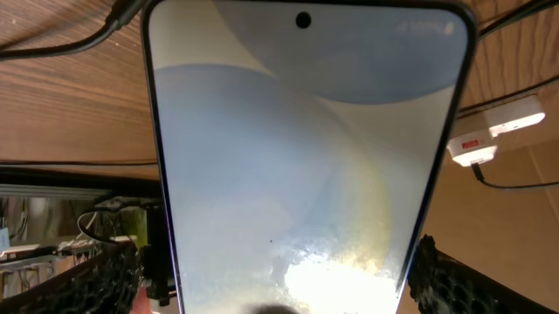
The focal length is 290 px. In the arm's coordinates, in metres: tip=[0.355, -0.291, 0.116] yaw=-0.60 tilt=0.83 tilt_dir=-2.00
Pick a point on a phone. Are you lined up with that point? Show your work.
Phone: at (306, 88)
Where the gripper would land, going straight down: (277, 257)
Error right in the image ~ 0.015 m
Error up in the image ~ 0.037 m
Image right, in the arm's axes = (cos(yaw), sin(yaw)) = (cos(-0.60), sin(-0.60)) = (0.825, -0.565)
Image up, in the arm's axes = (-sin(yaw), cos(yaw)) = (0.565, 0.825)
Move = error right * image right + error up * image up = 0.015 * (0.825, -0.565) + 0.037 * (0.565, 0.825) = (0.033, 0.022) m
Target = tip + move = (0.355, -0.291) + (0.033, 0.022) = (0.388, -0.269) m
Distance to move = sqrt(0.033**2 + 0.022**2) = 0.040 m
Lined up (within 0.02 m)? 0.040 >= 0.02, so no
